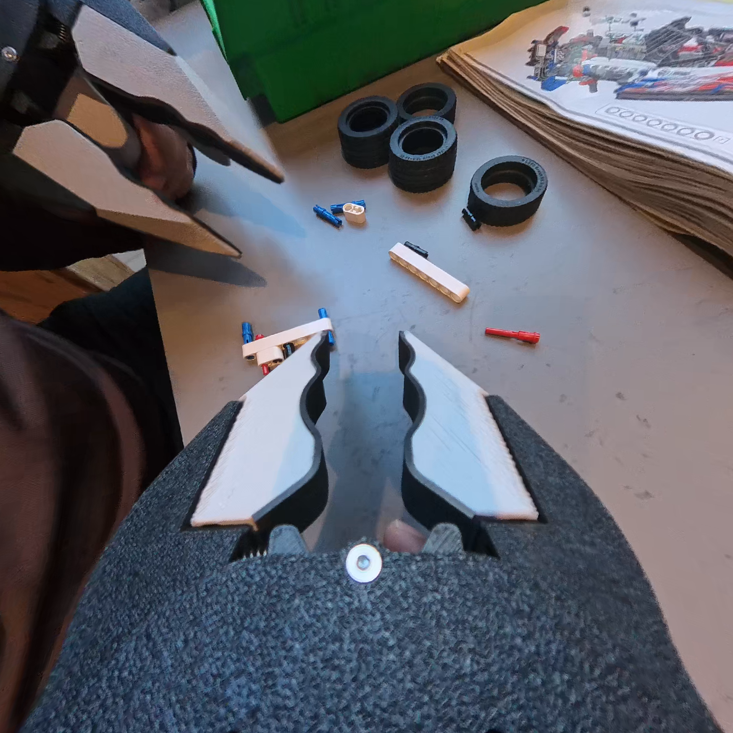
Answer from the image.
- Compute the depth of point <257, 117> in camera coordinates. Tell me briefly.
- Point <257, 117> is at a depth of 270 mm.
- So how far away from us is point <596, 237> in this picture? Answer in a sentence.
- From the viewpoint of this photo, point <596, 237> is 174 mm away.
- Does the camera see point <320, 113> from a shorter distance than point <717, 599>?
- no
- Find the distance between point <666, 105> and the camera. Tell me briefly.
- Along the camera's viewing axis, point <666, 105> is 166 mm out.
- I want to know how far point <384, 196> is from the camera. Answer in a sentence.
- Seen from the camera, point <384, 196> lies at a depth of 213 mm.
- What's the distance to point <423, 119> from the camera position? Tell me briefly.
- The camera depth at point <423, 119> is 200 mm.
